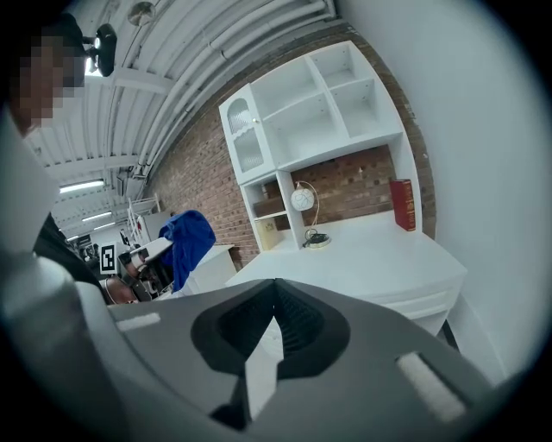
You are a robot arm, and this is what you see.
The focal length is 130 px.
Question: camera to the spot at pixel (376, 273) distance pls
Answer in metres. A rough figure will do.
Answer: around 0.39 m

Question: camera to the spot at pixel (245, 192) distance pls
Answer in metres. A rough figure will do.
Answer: around 0.86 m

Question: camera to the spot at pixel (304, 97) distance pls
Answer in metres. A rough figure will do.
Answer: around 0.74 m

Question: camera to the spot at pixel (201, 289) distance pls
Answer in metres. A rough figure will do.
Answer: around 1.01 m

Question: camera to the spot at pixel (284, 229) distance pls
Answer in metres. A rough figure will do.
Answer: around 1.07 m

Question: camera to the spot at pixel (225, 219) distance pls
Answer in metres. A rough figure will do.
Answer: around 1.46 m

